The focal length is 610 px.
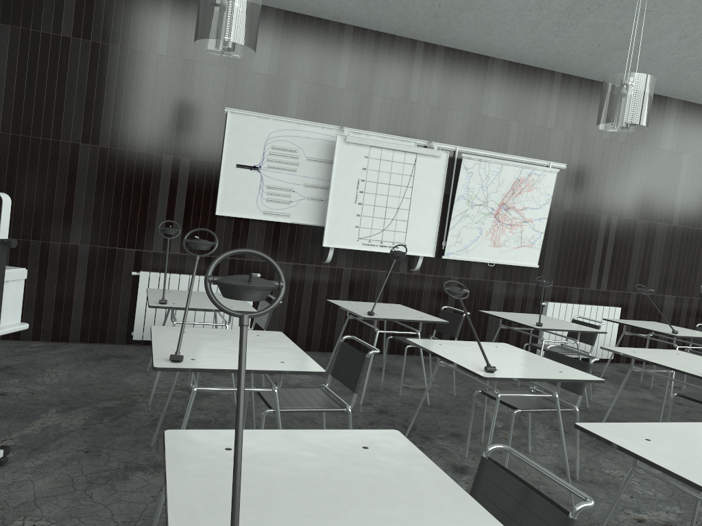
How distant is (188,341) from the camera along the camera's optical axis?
2874mm

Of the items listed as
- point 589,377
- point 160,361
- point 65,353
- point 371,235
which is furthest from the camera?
point 371,235

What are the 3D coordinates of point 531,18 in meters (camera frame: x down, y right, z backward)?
(-2.36, 1.74, -5.86)

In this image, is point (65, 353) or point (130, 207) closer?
point (65, 353)

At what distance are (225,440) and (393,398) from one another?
3198 millimetres

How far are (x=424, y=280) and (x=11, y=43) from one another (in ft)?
14.3

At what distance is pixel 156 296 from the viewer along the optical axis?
4284 millimetres

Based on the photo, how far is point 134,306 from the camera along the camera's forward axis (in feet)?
18.2

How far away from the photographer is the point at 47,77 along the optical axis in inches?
203

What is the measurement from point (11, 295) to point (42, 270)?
2812mm

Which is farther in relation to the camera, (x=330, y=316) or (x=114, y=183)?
(x=330, y=316)

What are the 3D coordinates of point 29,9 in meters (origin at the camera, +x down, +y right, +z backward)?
(-2.12, -2.70, -5.10)

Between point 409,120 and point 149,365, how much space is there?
3.49m

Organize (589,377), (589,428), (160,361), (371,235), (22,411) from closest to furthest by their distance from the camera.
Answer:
(589,428), (160,361), (589,377), (22,411), (371,235)

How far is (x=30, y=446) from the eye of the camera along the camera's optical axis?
3.08m

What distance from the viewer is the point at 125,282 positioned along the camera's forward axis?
548 cm

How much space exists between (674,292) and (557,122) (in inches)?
107

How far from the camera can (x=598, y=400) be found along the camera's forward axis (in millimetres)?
5396

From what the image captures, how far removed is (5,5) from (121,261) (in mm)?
2309

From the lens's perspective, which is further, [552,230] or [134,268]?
[552,230]

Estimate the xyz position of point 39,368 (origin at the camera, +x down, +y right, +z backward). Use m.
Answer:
(0.78, -2.30, -4.48)

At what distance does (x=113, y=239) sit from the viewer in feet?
17.8

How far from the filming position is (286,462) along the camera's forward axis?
1550 mm
